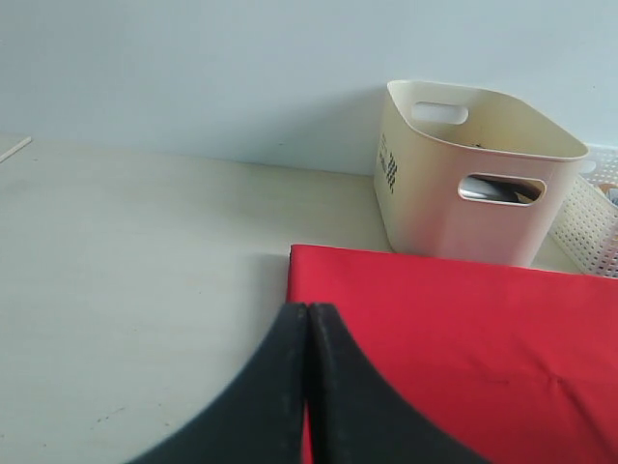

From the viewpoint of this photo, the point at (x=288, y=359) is 8.7 cm away.
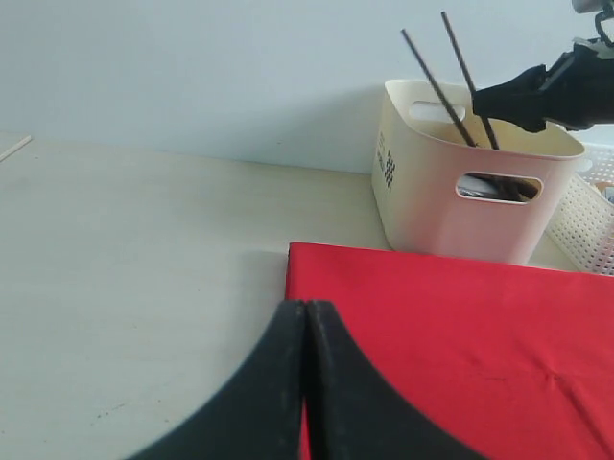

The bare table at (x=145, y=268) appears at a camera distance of 45.3 cm.
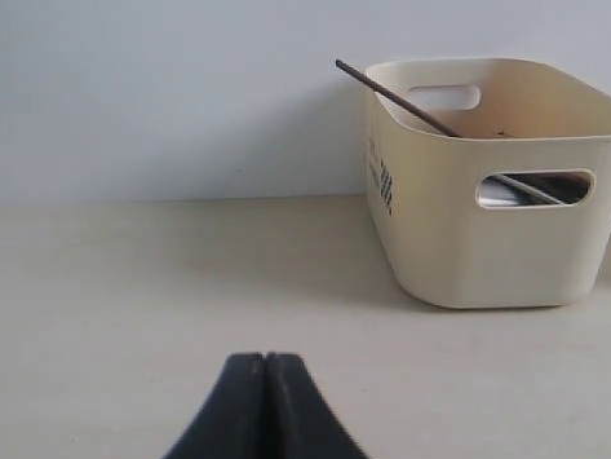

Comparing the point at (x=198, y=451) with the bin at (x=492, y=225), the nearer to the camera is the point at (x=198, y=451).
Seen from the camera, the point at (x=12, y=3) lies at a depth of 58.6 cm.
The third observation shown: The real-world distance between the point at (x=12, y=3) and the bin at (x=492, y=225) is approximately 47.5 cm.
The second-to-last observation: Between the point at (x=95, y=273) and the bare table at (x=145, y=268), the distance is 4.3 cm.
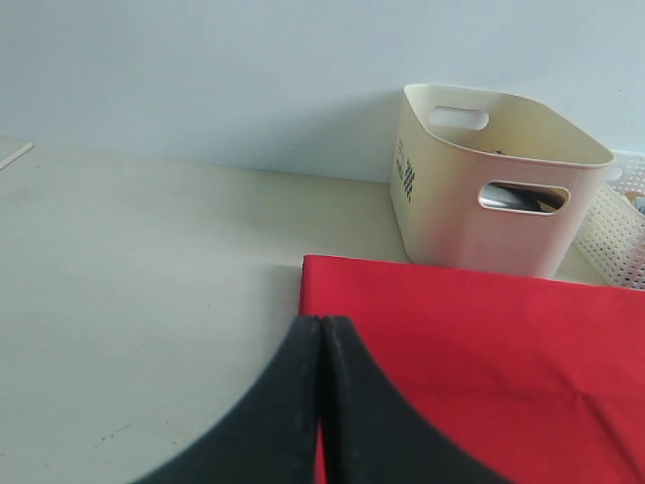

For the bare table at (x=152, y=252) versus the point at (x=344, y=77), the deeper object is the point at (x=344, y=77).
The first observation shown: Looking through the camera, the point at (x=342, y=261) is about 45.0 cm away.
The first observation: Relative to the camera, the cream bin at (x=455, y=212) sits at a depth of 46.2 cm.
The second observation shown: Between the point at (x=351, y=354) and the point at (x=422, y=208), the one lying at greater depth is the point at (x=422, y=208).
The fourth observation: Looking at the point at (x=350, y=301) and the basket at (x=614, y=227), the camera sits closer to the point at (x=350, y=301).
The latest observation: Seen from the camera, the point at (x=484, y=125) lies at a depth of 67.2 cm.
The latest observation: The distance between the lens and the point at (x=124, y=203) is 57.2 cm.
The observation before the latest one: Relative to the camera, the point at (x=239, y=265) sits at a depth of 57.4 cm.
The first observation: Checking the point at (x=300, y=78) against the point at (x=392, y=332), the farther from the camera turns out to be the point at (x=300, y=78).
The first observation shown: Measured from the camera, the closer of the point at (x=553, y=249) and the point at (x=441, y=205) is the point at (x=441, y=205).
